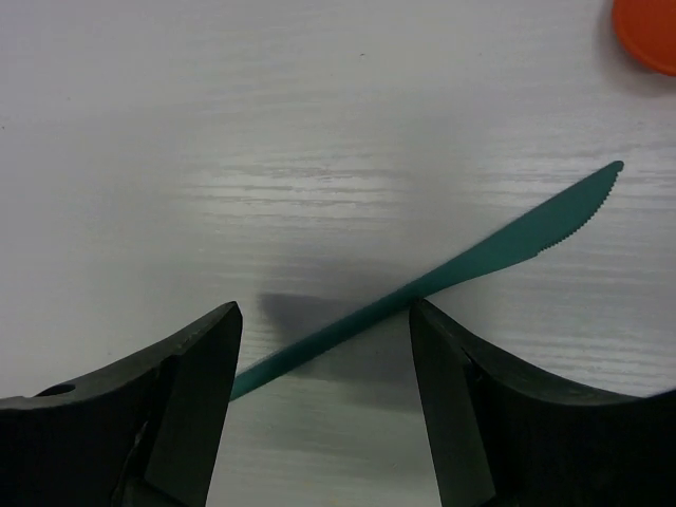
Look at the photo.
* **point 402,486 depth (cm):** 16.0
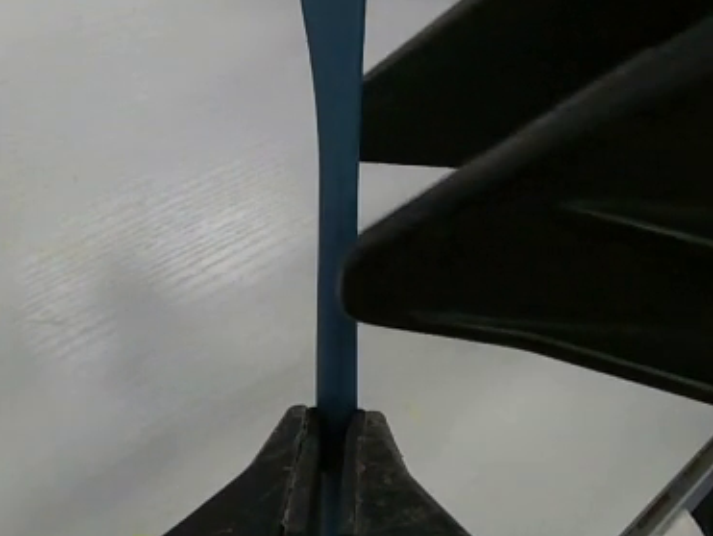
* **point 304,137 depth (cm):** 34.6
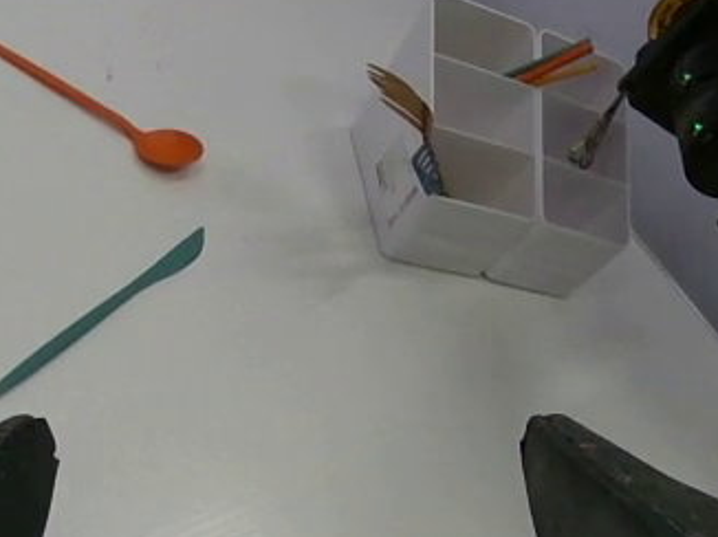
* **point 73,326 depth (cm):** 46.4
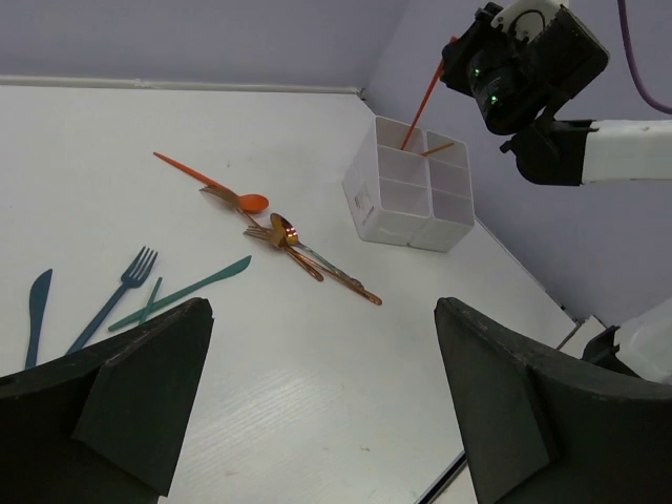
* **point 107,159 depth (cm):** 52.6
